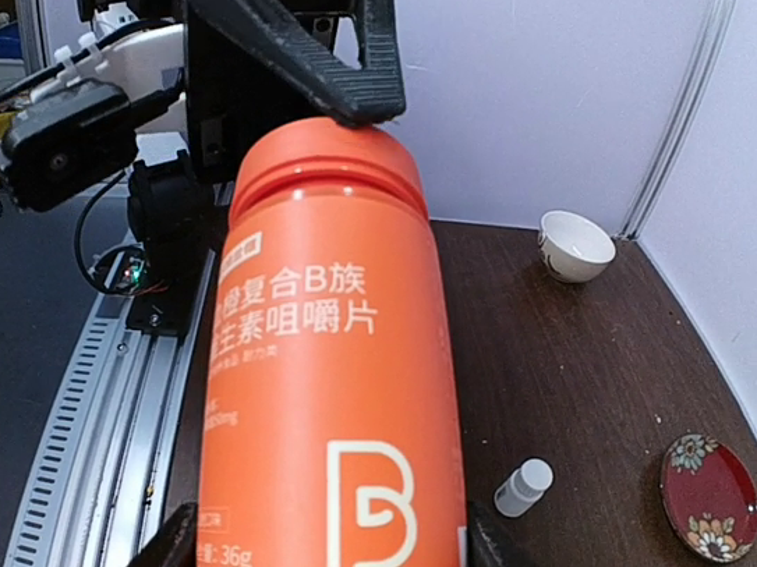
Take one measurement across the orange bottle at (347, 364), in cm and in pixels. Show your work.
Actual size ≈ 4.4 cm
Edges: (211, 364), (450, 364)
Size in the image = 450 - 211 = 239 px
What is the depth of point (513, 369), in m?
0.486
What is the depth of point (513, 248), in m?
0.660
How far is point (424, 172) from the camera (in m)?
0.704
